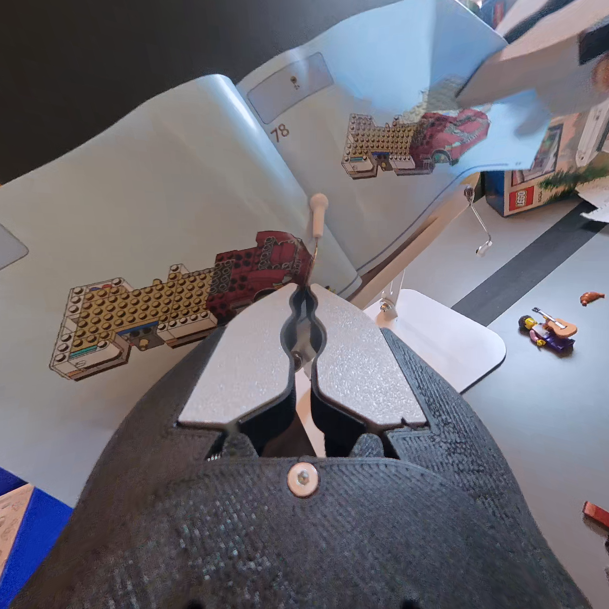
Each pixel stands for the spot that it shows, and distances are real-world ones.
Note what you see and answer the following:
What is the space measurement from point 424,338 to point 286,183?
0.820ft

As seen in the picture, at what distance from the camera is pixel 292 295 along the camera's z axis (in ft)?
0.379

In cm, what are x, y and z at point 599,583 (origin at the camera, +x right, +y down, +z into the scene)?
(16.5, 15.6, 14.4)

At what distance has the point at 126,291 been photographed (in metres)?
0.113

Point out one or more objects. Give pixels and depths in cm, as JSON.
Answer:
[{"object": "white stand", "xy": [451, 332], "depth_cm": 29.4}, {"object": "set box", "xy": [543, 184], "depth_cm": 37.3}, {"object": "open building-instruction booklet", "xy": [158, 184], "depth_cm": 11.2}, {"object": "guitar", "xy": [564, 329], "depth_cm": 23.1}]

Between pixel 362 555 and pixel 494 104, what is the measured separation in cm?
24.0

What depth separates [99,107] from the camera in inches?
4.56

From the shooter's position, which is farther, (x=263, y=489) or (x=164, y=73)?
(x=164, y=73)

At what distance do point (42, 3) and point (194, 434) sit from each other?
0.603ft

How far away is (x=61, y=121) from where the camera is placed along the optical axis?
0.111 metres

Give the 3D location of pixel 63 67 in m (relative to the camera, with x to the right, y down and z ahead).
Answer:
(-0.104, -0.102, 0.111)

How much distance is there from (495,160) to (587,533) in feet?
0.837

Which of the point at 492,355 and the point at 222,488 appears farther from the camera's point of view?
the point at 492,355

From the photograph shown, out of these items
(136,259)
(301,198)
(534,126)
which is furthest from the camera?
(534,126)

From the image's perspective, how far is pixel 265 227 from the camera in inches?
5.16

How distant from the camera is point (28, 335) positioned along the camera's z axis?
10.2cm

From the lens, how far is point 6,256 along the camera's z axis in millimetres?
96

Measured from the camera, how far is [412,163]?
18.2 cm
